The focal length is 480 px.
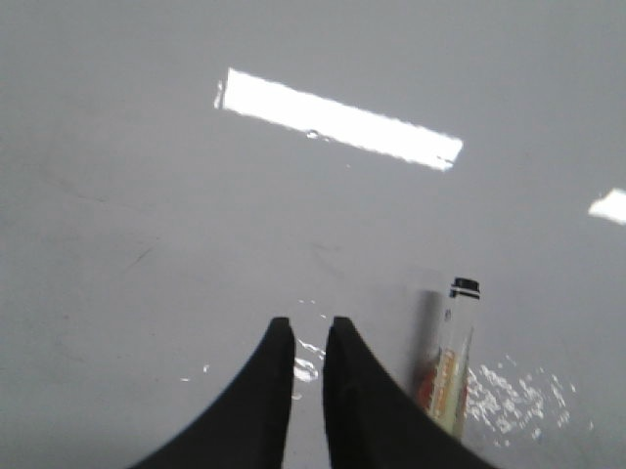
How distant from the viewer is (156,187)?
0.812 ft

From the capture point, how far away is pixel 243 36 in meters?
0.27

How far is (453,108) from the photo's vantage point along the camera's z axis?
1.009 feet

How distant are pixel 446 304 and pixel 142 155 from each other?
192 mm

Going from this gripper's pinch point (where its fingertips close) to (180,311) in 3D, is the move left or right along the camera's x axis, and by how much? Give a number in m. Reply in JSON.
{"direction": "left", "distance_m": 0.067}

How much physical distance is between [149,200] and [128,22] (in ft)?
0.31

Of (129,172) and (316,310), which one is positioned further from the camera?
(316,310)

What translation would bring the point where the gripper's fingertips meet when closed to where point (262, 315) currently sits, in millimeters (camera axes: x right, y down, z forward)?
(-27, 20, 140)

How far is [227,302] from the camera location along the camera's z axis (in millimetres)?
252

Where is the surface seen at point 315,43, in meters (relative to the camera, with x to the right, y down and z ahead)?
(0.001, -0.100, 0.283)

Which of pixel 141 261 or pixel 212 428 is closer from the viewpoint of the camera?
pixel 212 428

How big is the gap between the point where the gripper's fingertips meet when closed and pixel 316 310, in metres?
0.15

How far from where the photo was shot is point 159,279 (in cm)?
24.3

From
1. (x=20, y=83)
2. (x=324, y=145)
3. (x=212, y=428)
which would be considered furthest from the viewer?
(x=324, y=145)

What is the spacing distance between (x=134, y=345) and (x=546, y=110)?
11.63 inches

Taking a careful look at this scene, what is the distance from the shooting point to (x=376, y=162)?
0.942ft

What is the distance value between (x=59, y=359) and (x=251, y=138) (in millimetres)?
144

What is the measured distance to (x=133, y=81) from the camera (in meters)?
0.25

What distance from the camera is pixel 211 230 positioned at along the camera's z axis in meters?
0.25

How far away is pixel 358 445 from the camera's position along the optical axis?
0.08 m

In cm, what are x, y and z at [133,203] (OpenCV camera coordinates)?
(-9.0, -0.6, 24.3)

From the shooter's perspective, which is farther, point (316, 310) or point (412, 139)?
point (412, 139)

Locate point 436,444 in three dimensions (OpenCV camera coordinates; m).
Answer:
(0.017, 0.032, 0.067)

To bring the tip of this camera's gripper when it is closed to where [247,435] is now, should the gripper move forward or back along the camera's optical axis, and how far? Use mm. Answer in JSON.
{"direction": "back", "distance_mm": 48}

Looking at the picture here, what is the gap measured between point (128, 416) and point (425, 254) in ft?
0.60

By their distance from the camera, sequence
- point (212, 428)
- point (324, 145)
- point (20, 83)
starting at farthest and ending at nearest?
point (324, 145), point (20, 83), point (212, 428)

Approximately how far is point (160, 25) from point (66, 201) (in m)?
0.10
